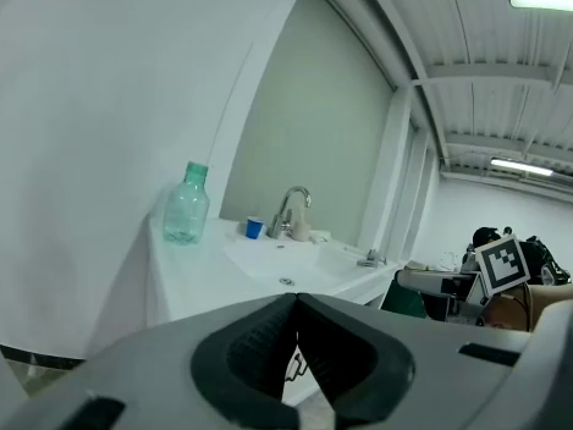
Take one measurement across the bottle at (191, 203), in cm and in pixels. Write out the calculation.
True size ≈ 11.8 cm
Endpoints: (168, 198), (208, 208)
Size in pixels = sqrt((208 - 168)^2 + (208 - 198)^2) = 41 px
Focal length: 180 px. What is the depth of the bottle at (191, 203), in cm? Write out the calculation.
Depth = focal length * true size / size in pixels = 180 * 11.8 / 41 = 51.8 cm
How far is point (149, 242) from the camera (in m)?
0.447
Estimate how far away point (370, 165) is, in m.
1.734
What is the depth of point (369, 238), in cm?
179.8
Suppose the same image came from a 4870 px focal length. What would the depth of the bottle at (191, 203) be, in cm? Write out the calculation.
Depth = focal length * true size / size in pixels = 4870 * 11.8 / 41 = 1401.6 cm
